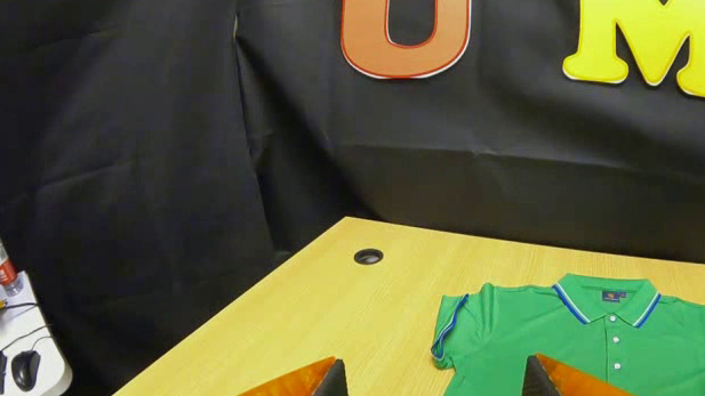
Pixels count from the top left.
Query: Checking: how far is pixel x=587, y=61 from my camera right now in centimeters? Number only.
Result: 46.1
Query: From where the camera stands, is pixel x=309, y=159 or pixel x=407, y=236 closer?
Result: pixel x=407, y=236
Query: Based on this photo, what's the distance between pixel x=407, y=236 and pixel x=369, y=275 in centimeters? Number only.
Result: 14.9
